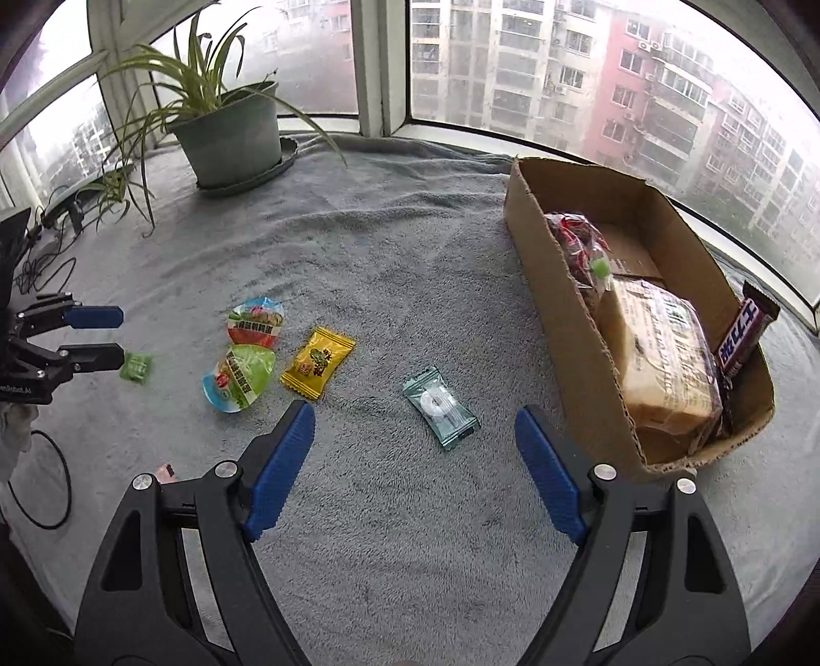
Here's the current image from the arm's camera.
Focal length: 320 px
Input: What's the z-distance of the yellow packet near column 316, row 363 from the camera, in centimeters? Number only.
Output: 18.3
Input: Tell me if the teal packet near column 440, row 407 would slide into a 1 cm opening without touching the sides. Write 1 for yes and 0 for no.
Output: 0
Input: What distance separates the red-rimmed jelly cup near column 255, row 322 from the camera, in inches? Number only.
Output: 7.5
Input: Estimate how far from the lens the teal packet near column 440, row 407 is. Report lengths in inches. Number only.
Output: 6.8
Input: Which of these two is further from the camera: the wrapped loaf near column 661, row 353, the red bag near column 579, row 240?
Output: red bag
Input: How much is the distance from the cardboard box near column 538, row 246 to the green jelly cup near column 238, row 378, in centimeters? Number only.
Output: 20.8
